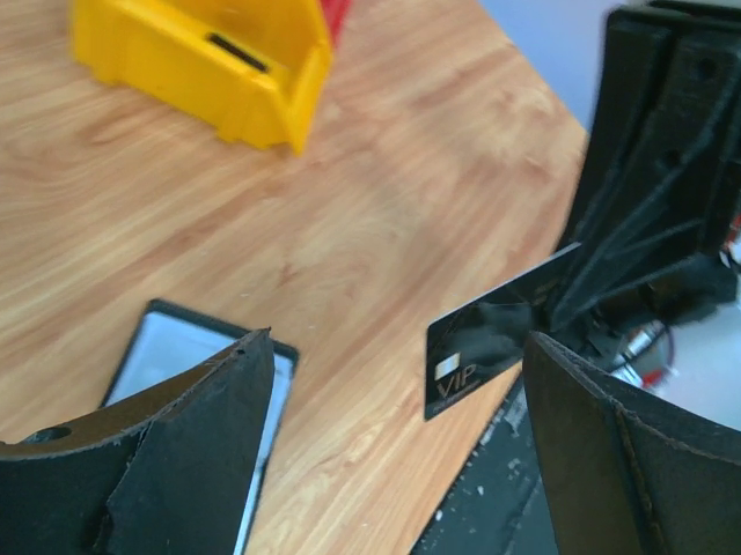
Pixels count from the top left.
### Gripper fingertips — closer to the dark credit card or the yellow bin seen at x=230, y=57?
The dark credit card.

